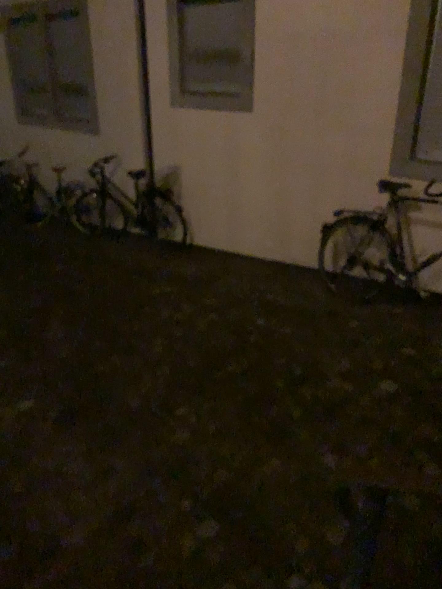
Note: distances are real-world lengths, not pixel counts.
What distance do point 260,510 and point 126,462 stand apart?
728 millimetres

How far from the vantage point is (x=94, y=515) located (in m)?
2.16

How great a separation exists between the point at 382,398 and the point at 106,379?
173cm

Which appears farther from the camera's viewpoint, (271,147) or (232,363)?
(271,147)

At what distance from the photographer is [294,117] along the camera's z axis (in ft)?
14.3

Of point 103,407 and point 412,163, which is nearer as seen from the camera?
point 103,407

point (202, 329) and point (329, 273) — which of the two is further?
point (329, 273)

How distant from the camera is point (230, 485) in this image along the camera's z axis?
229 cm

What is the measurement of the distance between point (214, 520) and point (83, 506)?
1.96ft

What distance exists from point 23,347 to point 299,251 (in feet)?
8.59

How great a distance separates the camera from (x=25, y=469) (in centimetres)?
246

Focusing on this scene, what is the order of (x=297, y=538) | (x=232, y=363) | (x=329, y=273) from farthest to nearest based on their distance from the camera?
(x=329, y=273)
(x=232, y=363)
(x=297, y=538)

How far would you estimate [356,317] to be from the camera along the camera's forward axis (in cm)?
387

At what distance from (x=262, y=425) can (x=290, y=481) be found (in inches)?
17.0

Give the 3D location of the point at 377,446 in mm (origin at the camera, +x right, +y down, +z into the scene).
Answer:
(788, 792, 2475)

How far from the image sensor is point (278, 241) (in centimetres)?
494

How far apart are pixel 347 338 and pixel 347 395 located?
0.74 m

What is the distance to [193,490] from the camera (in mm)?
2273

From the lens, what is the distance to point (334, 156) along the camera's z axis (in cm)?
422

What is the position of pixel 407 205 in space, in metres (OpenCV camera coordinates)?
(1.49, -0.66, 3.94)

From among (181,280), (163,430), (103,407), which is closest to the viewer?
(163,430)

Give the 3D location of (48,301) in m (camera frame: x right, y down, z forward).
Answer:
(-1.55, 0.12, 4.48)

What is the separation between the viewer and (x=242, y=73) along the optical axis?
4586 millimetres
